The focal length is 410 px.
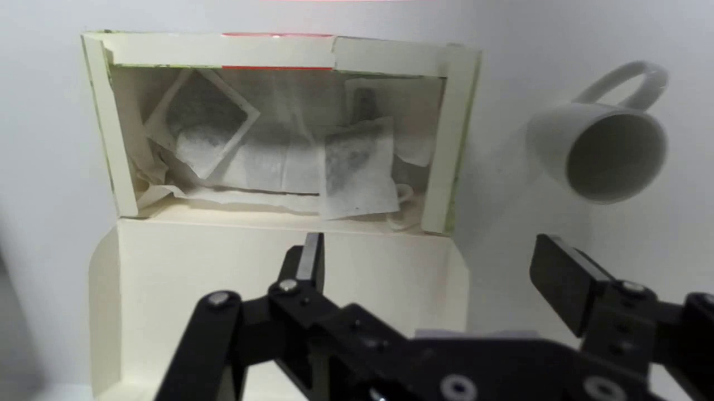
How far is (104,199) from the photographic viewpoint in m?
0.428

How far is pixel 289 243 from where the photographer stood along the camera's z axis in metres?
0.289

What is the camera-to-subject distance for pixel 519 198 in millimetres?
408

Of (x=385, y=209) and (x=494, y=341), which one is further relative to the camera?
(x=385, y=209)

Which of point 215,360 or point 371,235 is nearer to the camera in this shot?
point 215,360

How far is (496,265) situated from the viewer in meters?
0.438

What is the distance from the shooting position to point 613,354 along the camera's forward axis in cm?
8.7

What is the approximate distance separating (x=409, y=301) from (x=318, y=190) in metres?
0.113

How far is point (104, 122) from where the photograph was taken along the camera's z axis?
10.53 inches

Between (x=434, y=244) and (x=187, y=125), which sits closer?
(x=434, y=244)

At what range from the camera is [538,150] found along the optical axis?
1.219 ft

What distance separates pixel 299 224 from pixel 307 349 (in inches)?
7.68

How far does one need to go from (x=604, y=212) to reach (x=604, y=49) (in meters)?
0.157

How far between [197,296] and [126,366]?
76 millimetres

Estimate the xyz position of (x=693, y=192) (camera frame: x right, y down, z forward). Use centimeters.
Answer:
(32.8, -0.9, 40.2)

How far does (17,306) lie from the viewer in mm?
489

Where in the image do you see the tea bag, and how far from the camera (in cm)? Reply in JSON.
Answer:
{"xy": [359, 172], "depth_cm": 33.5}

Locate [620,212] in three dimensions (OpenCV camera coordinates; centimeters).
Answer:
(26.2, 1.0, 41.1)
